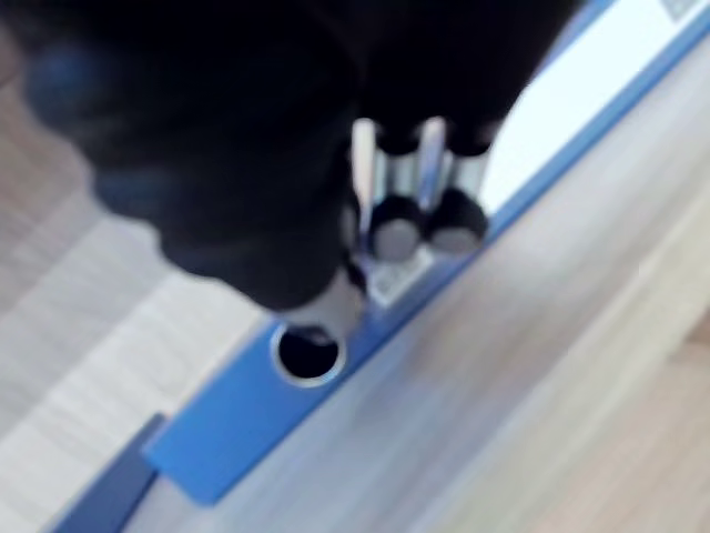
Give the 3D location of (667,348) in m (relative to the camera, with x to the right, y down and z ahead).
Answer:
(0.074, 0.017, 0.077)

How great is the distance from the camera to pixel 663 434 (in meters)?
0.36

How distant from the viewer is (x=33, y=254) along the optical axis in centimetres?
32.5

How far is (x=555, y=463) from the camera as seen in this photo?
7.2cm

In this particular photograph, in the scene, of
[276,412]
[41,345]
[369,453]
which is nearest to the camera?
[369,453]

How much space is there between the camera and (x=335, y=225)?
0.07 metres

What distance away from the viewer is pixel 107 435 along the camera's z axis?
1.221 ft

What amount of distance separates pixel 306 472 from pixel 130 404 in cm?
34.7

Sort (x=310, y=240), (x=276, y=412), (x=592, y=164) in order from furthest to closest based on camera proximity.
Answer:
(x=276, y=412) → (x=592, y=164) → (x=310, y=240)

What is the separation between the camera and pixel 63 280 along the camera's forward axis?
13.14 inches

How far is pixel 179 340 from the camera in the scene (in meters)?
0.37

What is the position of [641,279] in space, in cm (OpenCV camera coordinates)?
(6.9, 0.1, 7.8)

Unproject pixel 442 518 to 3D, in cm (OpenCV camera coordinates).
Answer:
(2.0, 5.2, 7.1)

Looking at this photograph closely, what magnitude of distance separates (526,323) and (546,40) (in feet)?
0.22

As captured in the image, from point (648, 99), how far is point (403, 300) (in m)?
0.12

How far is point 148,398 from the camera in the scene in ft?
1.23

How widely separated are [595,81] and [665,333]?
115mm

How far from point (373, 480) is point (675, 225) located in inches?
3.91

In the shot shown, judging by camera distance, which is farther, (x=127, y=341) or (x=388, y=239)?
(x=127, y=341)

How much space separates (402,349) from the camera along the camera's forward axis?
0.13m

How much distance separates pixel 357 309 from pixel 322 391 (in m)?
0.07

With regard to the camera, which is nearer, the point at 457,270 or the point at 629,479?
the point at 457,270

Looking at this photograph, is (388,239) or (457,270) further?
(457,270)
